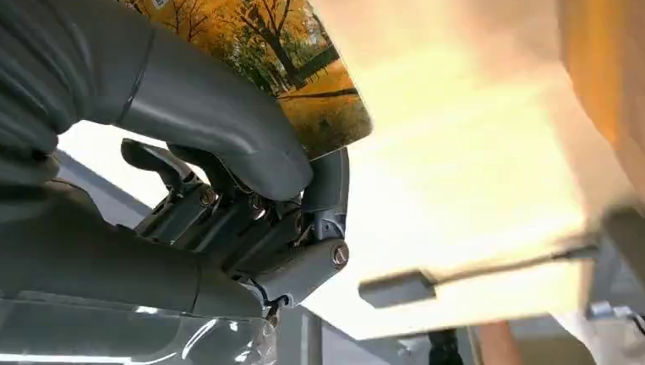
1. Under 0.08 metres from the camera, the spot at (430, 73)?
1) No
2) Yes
1
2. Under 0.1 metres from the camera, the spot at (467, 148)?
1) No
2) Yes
1
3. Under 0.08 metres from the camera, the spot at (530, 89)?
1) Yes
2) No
2
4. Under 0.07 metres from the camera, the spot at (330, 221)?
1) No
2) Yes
1
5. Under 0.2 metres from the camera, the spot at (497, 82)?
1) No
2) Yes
2
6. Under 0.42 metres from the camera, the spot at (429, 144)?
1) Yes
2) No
1
